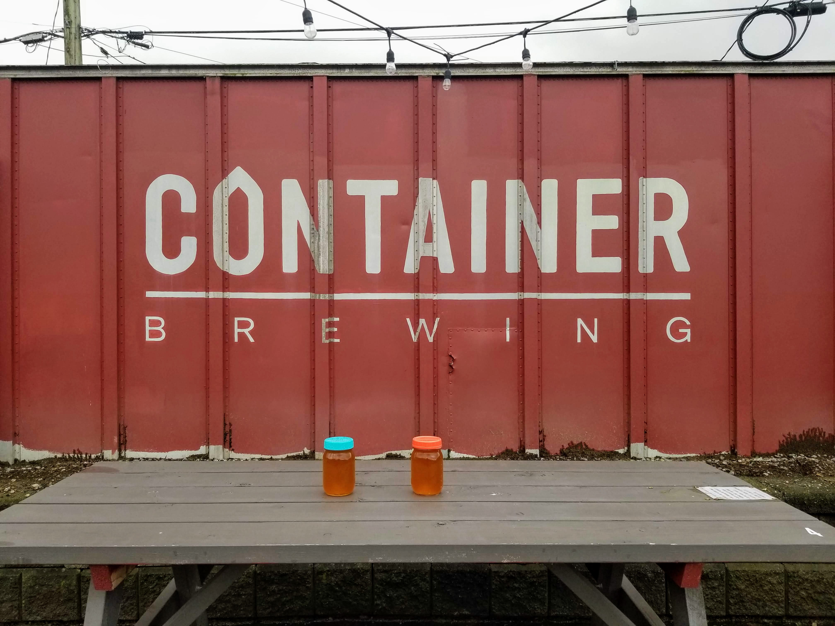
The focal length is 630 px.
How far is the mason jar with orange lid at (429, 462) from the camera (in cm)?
167.0
